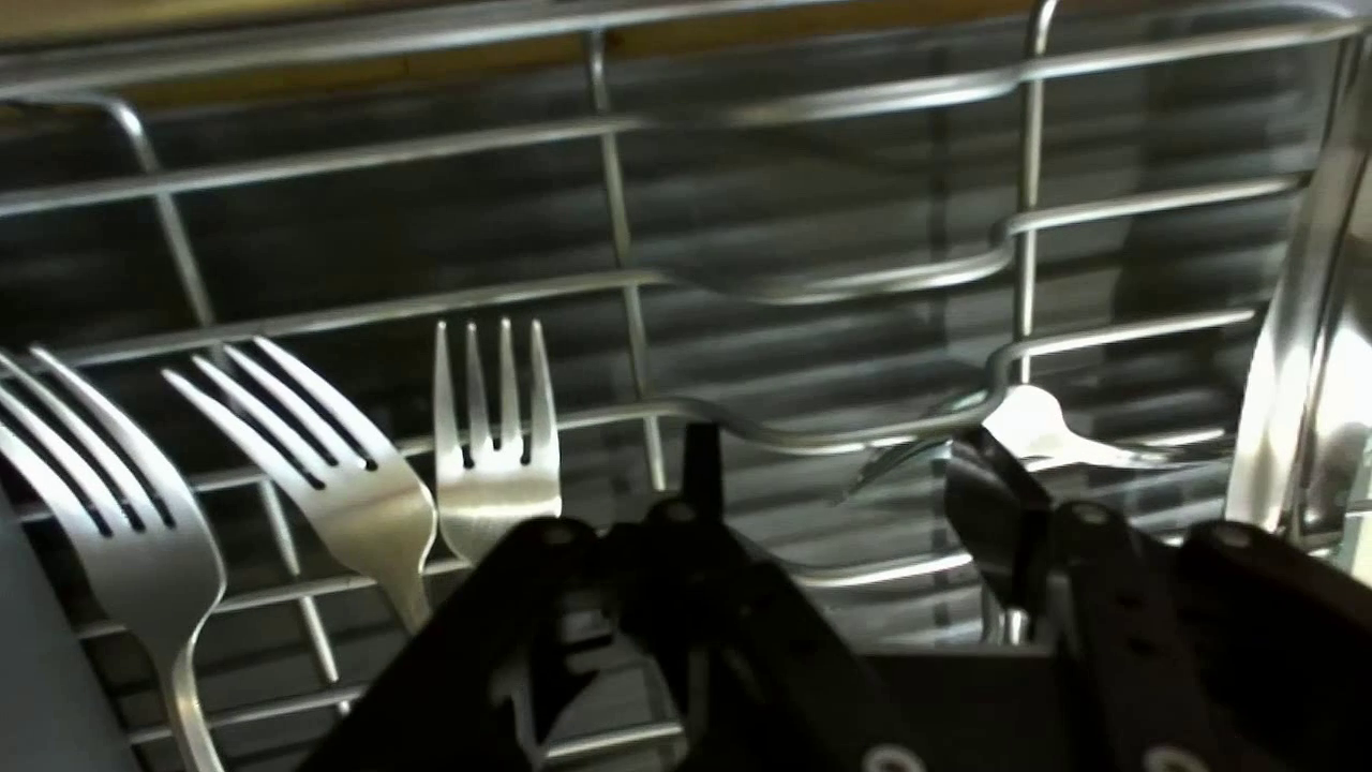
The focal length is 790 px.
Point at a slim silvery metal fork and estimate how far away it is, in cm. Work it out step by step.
Position in the image: (497, 491)
Edges: (435, 443), (557, 438)
Size in the image = √((557 - 435)² + (443 - 438)²) = 122 px
Actual size ≈ 2.6 cm
Distance from the camera = focal length · actual size / size in the image = 790 · 2.6 / 122 = 16.8 cm
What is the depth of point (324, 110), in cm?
15.5
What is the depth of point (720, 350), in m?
0.19
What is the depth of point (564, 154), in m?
0.17
